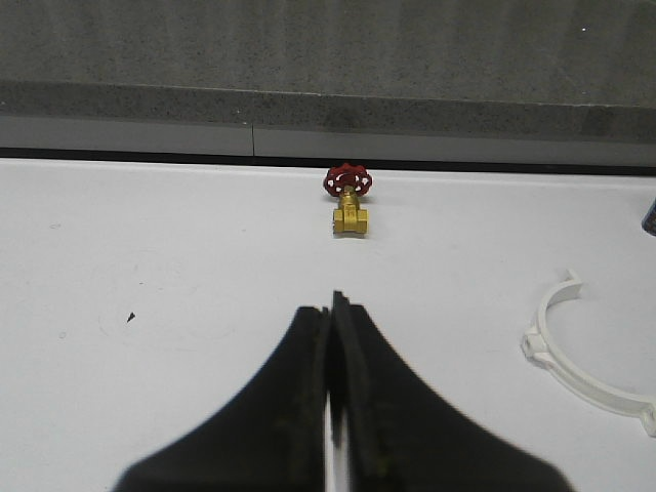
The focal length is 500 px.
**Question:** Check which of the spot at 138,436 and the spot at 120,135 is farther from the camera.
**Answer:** the spot at 120,135

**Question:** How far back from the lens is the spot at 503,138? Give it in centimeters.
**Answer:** around 58.1 centimetres

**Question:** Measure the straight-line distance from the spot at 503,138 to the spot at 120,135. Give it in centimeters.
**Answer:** around 43.8 centimetres

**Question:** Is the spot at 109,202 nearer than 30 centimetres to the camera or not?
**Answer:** nope

